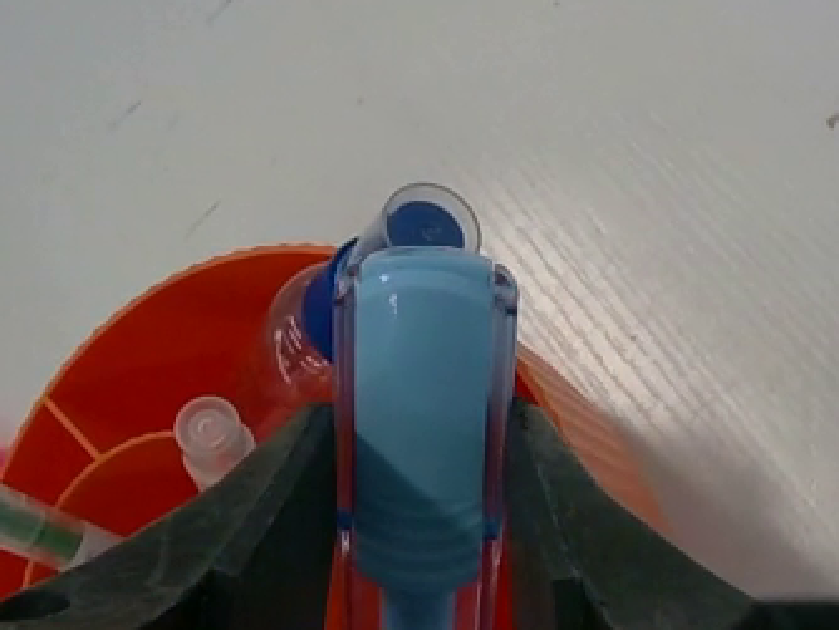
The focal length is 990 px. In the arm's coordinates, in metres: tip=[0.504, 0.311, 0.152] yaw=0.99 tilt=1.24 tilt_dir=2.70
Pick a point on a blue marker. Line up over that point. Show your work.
Blue marker: at (423, 312)
Going straight down, the gripper lands at: (420, 425)
Offset right in the picture ≈ 0.007 m
Offset up in the picture ≈ 0.012 m
Picture right, in the arm's axes = (cos(yaw), sin(yaw)) = (cos(0.99), sin(0.99)) = (0.549, 0.836)
Picture up, in the arm's axes = (-sin(yaw), cos(yaw)) = (-0.836, 0.549)
Move = offset right × picture right + offset up × picture up = 0.007 × (0.549, 0.836) + 0.012 × (-0.836, 0.549) = (-0.006, 0.012) m
Goal = tip + move = (0.504, 0.311) + (-0.006, 0.012) = (0.498, 0.323) m
Distance to move = √((-0.006)² + 0.012²) = 0.013 m
Lined up to begin with (within 0.02 m)? 0.013 < 0.02, so yes
